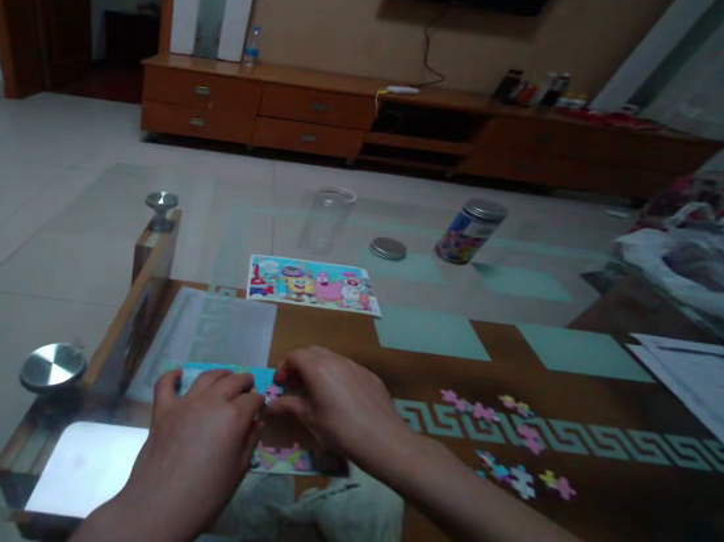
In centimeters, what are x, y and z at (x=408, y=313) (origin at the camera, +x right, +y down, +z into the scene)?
(4.7, 6.1, 54.1)

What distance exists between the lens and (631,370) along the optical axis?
23.39 inches

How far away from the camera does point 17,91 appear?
1531mm

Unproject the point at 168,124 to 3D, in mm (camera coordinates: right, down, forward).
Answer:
(-780, -790, 1461)

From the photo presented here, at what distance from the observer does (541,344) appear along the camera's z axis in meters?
0.58

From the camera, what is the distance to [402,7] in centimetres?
158.6

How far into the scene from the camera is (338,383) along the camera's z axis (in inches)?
13.15

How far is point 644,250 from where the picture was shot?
832mm

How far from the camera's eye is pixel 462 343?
53.0 cm

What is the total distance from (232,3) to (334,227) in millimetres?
1641

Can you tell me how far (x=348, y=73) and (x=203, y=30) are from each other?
0.71m

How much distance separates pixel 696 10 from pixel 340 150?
151.1 cm

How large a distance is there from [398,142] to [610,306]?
1.17 meters

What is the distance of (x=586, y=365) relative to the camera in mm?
568

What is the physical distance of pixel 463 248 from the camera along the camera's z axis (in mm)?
643

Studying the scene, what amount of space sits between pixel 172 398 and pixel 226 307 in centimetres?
55.0

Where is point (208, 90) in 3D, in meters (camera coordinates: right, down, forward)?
(-0.572, -0.922, 1.372)
